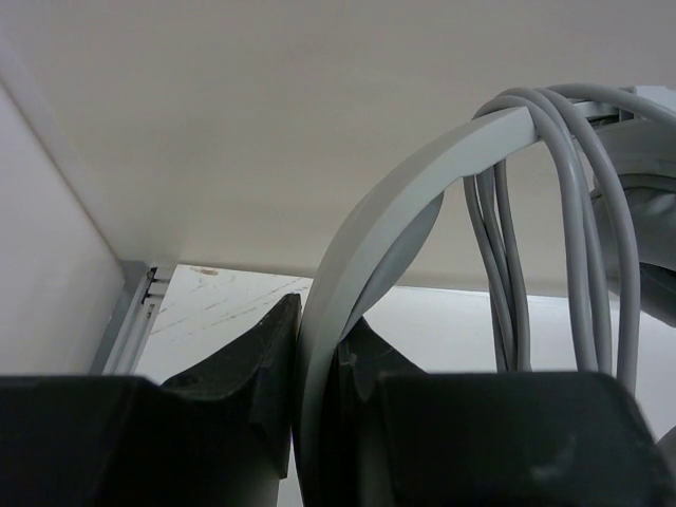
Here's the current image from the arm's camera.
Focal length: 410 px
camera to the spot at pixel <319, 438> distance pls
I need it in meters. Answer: 0.100 meters
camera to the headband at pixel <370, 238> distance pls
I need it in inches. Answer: 3.7 inches
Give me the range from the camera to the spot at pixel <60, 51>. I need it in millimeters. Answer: 402 millimeters
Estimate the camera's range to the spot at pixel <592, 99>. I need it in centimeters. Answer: 11.1 centimeters
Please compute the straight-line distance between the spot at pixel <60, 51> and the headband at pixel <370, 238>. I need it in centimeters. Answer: 46.3 centimeters
